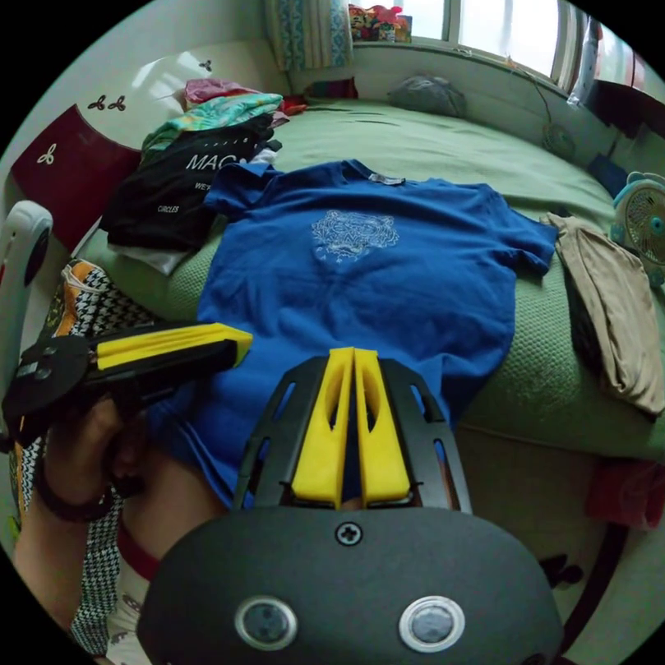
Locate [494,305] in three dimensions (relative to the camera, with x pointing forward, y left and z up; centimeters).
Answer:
(25.0, -20.7, 4.1)

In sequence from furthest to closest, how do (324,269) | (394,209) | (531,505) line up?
(531,505) → (394,209) → (324,269)

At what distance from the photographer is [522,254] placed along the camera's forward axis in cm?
26.7

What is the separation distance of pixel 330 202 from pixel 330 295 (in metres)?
0.216

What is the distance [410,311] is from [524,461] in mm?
782

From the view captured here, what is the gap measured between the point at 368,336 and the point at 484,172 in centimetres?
58.7

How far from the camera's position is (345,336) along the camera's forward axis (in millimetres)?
279

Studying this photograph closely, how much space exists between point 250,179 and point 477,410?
58.0 centimetres

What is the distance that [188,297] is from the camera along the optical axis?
385 millimetres

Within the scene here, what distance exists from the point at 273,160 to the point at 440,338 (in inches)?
23.20

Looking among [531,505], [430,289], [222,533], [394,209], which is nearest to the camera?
[222,533]

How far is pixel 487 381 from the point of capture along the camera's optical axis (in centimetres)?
23.6

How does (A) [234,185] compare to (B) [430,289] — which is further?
(A) [234,185]

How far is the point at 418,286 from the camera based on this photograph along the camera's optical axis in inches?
11.13

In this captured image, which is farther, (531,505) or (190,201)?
(531,505)

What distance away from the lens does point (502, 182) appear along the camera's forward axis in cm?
42.1

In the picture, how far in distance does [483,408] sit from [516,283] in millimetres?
193

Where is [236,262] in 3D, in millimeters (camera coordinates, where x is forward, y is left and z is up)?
(364, 162, 118)

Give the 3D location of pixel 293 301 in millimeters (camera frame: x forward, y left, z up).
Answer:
(313, 53, 43)

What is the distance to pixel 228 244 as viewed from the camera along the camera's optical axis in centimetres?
38.2

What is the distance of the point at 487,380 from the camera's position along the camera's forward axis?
228mm

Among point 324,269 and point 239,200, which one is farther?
point 239,200

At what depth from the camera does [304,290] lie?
0.314 meters
